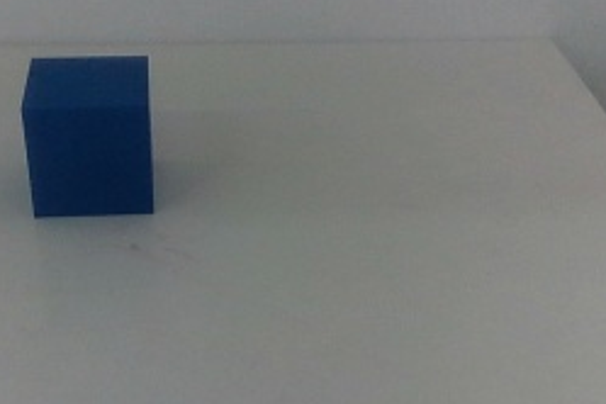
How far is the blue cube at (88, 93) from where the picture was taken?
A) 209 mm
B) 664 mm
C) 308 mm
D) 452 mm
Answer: D
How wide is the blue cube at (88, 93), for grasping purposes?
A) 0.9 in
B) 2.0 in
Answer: B
